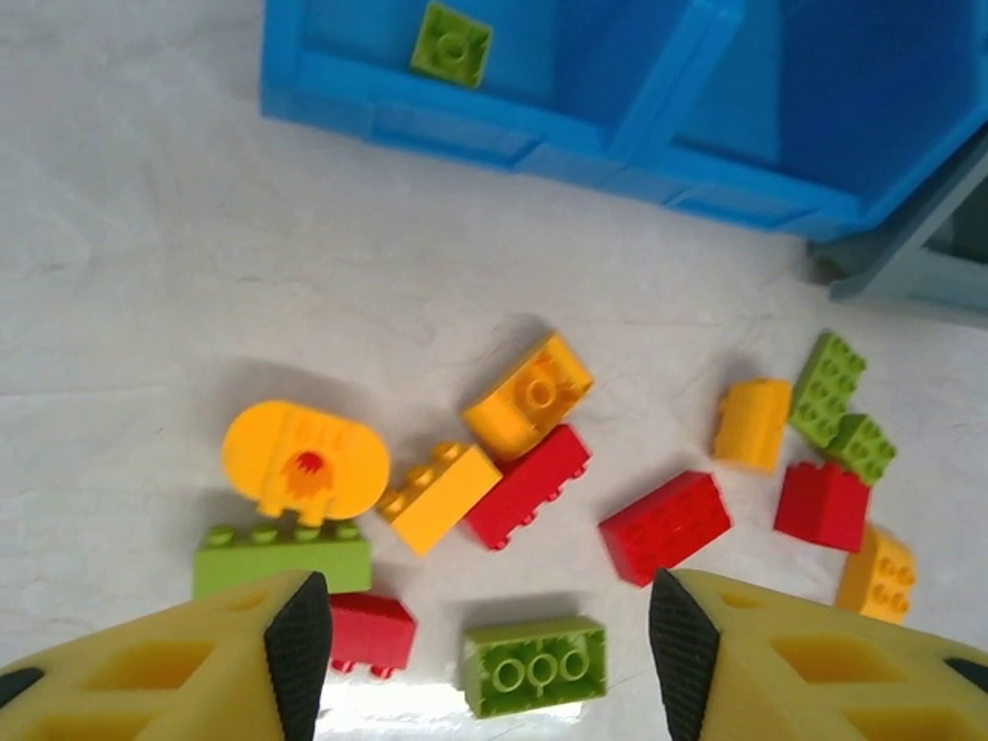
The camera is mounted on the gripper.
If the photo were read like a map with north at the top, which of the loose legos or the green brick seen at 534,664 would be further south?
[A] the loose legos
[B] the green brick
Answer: B
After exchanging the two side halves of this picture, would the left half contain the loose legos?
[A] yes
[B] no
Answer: A
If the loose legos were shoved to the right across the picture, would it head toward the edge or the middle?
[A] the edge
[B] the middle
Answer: A
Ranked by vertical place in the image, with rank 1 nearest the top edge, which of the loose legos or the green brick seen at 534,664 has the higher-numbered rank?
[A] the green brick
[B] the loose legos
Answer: A
